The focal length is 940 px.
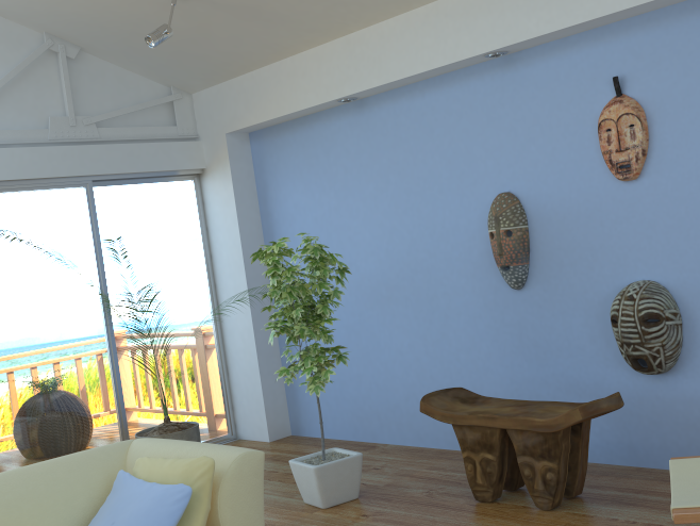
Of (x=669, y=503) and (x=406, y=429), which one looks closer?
(x=669, y=503)

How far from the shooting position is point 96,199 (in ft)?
21.2

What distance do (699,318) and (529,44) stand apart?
1616 mm

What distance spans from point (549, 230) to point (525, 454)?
4.11 ft

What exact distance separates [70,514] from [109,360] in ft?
9.55

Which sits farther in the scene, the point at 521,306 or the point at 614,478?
the point at 521,306

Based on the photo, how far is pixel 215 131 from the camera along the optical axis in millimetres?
6764

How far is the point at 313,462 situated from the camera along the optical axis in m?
4.91

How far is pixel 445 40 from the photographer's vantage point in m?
5.06

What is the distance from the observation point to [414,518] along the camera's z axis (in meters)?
4.44

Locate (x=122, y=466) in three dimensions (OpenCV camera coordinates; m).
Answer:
(-0.89, 0.80, 3.76)

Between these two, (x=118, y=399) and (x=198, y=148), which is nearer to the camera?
(x=118, y=399)

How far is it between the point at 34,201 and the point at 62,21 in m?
1.15

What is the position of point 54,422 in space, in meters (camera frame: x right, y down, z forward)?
(-1.88, 1.01, 6.11)

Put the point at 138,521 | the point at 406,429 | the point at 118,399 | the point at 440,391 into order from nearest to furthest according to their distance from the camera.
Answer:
the point at 138,521 < the point at 440,391 < the point at 406,429 < the point at 118,399

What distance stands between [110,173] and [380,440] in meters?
2.53

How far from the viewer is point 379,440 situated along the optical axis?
6.16 meters

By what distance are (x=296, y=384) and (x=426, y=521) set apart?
252cm

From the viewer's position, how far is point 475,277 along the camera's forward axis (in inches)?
211

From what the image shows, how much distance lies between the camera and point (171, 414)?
22.0ft

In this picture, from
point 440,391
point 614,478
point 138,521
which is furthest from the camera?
point 440,391

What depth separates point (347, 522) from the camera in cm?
453

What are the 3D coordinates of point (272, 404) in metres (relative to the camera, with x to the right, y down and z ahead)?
(-0.55, 1.00, 6.77)
